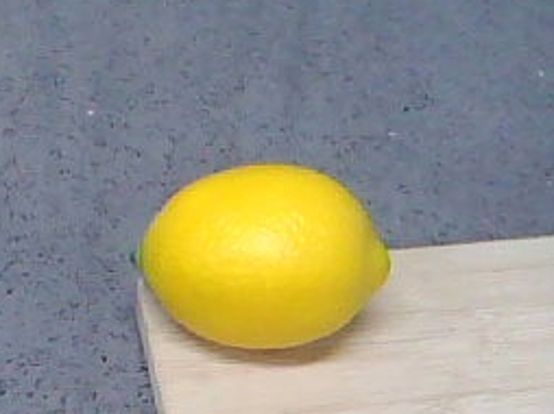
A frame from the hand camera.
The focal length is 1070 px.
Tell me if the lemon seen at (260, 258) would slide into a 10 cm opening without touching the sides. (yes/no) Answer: yes
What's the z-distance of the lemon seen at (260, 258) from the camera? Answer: about 37 cm
